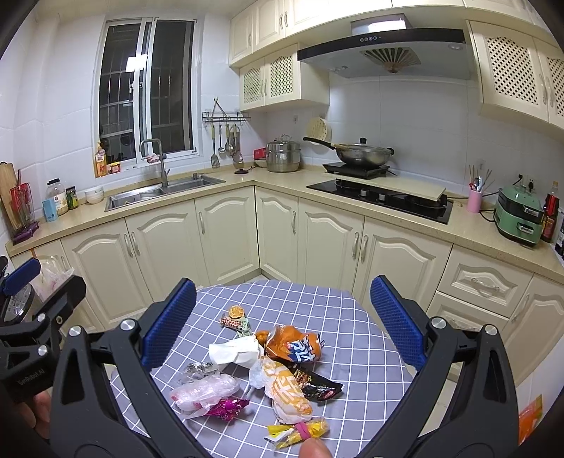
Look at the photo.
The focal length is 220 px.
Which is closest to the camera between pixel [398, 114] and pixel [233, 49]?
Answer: That would be pixel [398, 114].
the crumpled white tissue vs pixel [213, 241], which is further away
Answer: Pixel [213, 241] lies farther out.
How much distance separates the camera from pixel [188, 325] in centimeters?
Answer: Estimated at 41.0 centimeters.
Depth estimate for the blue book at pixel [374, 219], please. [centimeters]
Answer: I'd need a view that shows the blue book, and this one doesn't.
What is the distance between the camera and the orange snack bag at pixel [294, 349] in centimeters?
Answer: Close to 33.0 centimeters.
